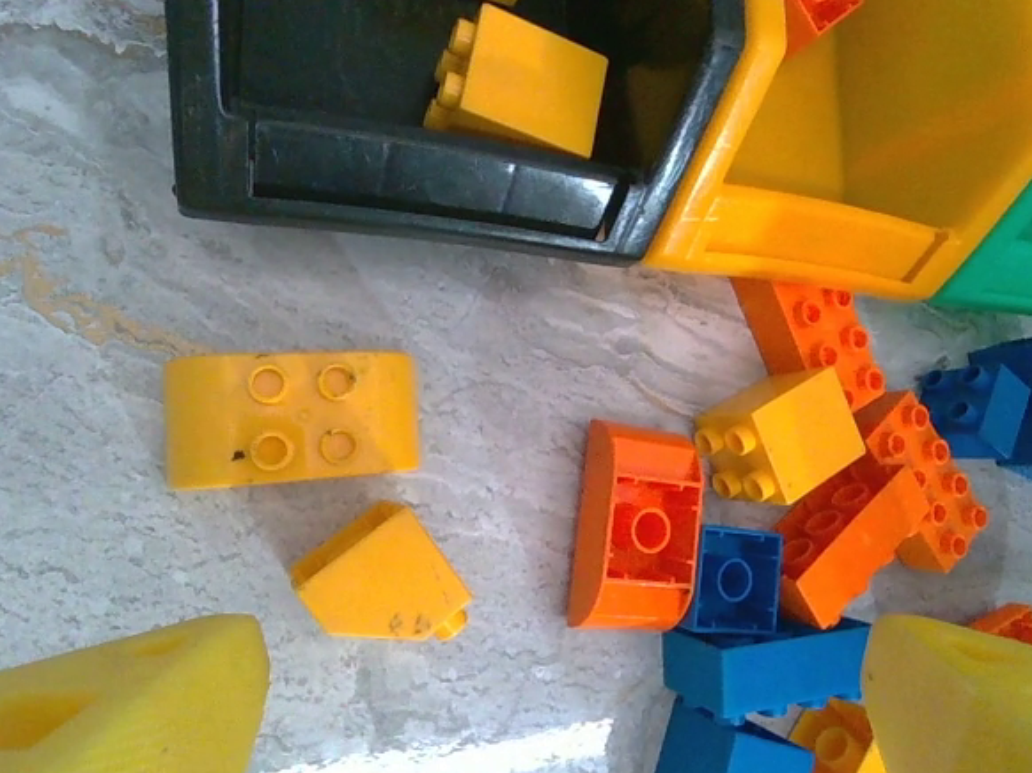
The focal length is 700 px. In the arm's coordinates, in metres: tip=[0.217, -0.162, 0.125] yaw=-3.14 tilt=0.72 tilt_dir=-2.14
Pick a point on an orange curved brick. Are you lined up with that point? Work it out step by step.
Orange curved brick: at (639, 527)
Where the gripper would land if lowered vertically: (419, 582)
Error right in the image ≈ 0.068 m
Error up in the image ≈ 0.011 m
Image right, in the arm's axes = (cos(yaw), sin(yaw)) = (cos(-3.14), sin(-3.14)) = (-1.000, -0.002)
Image up, in the arm's axes = (-sin(yaw), cos(yaw)) = (0.002, -1.000)
Move = error right · image right + error up · image up = 0.068 · (-1.000, -0.002) + 0.011 · (0.002, -1.000) = (-0.068, -0.011) m
New position = tip + move = (0.217, -0.162) + (-0.068, -0.011) = (0.149, -0.173) m
Length of the move = √((-0.068)² + (-0.011)²) = 0.069 m
Lined up (within 0.02 m)? 0.069 ≥ 0.02, so no
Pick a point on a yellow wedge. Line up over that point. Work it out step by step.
Yellow wedge: at (382, 575)
Where the gripper would land if lowered vertically: (419, 582)
Error right in the image ≈ -0.009 m
Error up in the image ≈ 0.002 m
Image right, in the arm's axes = (cos(yaw), sin(yaw)) = (cos(-3.14), sin(-3.14)) = (-1.000, -0.002)
Image up, in the arm's axes = (-sin(yaw), cos(yaw)) = (0.002, -1.000)
Move = error right · image right + error up · image up = -0.009 · (-1.000, -0.002) + 0.002 · (0.002, -1.000) = (0.009, -0.002) m
New position = tip + move = (0.217, -0.162) + (0.009, -0.002) = (0.226, -0.164) m
Length of the move = √(0.009² + (-0.002)²) = 0.009 m
Lined up before the move (within 0.02 m)? 0.009 < 0.02, so yes
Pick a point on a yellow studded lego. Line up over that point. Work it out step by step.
Yellow studded lego: at (288, 419)
Where the gripper would land if lowered vertically: (419, 582)
Error right in the image ≈ -0.031 m
Error up in the image ≈ 0.039 m
Image right, in the arm's axes = (cos(yaw), sin(yaw)) = (cos(-3.14), sin(-3.14)) = (-1.000, -0.002)
Image up, in the arm's axes = (-sin(yaw), cos(yaw)) = (0.002, -1.000)
Move = error right · image right + error up · image up = -0.031 · (-1.000, -0.002) + 0.039 · (0.002, -1.000) = (0.031, -0.039) m
New position = tip + move = (0.217, -0.162) + (0.031, -0.039) = (0.248, -0.201) m
Length of the move = √(0.031² + (-0.039)²) = 0.050 m
Lined up before the move (within 0.02 m)? 0.050 ≥ 0.02, so no
